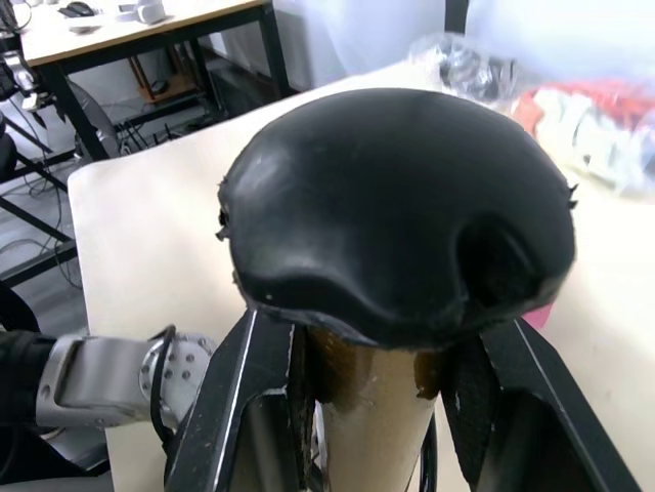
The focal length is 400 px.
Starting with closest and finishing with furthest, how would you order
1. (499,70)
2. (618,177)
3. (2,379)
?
1. (2,379)
2. (618,177)
3. (499,70)

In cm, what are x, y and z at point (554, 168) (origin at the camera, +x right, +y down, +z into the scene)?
(3.4, -1.1, 5.8)

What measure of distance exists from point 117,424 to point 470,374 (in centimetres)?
31.3

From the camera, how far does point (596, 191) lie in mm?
485

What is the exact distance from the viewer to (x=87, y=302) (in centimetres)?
46.9

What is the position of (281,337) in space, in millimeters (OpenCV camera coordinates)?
(-7, 15, 66)

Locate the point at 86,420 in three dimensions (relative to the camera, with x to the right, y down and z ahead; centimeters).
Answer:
(-17.1, 12.5, 28.0)

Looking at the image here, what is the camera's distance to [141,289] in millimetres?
472

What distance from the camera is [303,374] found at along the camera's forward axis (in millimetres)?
69

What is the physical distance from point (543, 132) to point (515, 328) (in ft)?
1.891

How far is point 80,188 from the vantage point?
67.9 cm

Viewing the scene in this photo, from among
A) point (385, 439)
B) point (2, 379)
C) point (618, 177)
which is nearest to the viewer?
point (385, 439)

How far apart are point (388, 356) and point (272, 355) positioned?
0.018 metres

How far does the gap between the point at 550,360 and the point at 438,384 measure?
2.1 centimetres

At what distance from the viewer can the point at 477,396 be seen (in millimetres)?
65

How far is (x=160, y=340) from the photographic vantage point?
29.7 cm

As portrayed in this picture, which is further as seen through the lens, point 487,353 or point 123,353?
point 123,353

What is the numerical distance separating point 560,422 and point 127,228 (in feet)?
1.995

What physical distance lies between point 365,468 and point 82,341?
27.2 cm

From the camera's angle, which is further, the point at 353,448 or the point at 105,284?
the point at 105,284

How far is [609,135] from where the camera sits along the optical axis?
0.479 metres

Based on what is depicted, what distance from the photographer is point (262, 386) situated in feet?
0.192

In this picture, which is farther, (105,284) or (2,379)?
(105,284)
